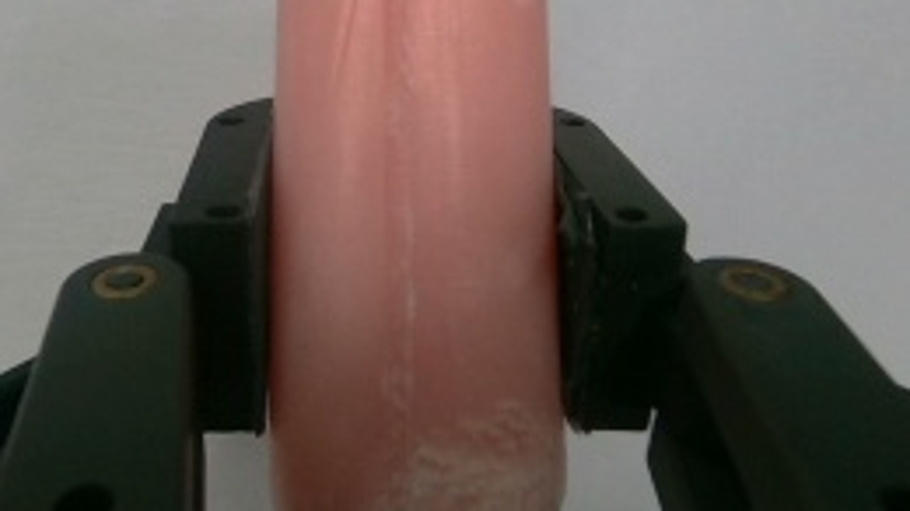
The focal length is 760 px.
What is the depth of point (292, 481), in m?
0.082
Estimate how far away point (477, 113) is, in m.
0.083
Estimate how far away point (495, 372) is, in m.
0.080
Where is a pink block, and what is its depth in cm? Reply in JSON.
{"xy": [414, 411], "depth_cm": 7.9}
